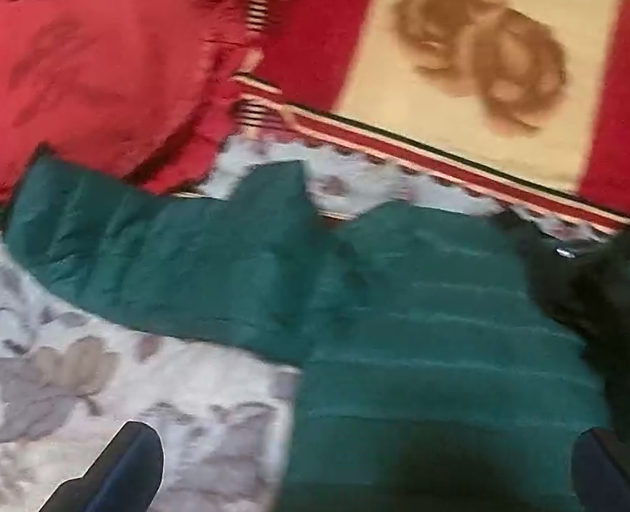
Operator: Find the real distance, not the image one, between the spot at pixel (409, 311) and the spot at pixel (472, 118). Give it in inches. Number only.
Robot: 9.7
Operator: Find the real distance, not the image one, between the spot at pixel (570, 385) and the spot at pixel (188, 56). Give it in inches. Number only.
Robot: 19.4
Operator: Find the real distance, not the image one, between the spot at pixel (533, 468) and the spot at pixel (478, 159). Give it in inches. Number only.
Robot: 13.4
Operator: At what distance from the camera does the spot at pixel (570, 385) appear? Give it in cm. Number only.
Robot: 29.3
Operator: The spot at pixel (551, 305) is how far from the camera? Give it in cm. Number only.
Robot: 36.2
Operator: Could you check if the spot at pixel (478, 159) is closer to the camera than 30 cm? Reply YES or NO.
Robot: NO
